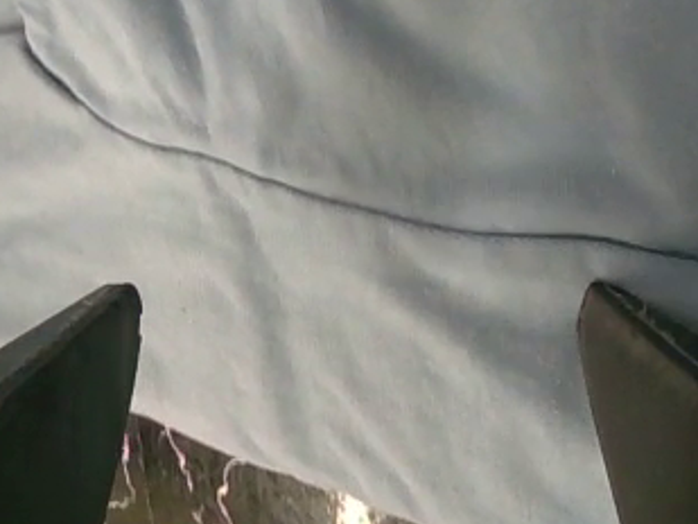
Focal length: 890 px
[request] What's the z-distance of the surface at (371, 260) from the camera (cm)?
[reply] 17.8
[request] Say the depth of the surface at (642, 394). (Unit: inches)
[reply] 4.7
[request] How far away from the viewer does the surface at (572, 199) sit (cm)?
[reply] 14.7
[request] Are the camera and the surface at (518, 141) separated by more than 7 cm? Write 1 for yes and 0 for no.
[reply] 1
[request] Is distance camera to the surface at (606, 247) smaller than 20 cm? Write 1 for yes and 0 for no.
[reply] 1
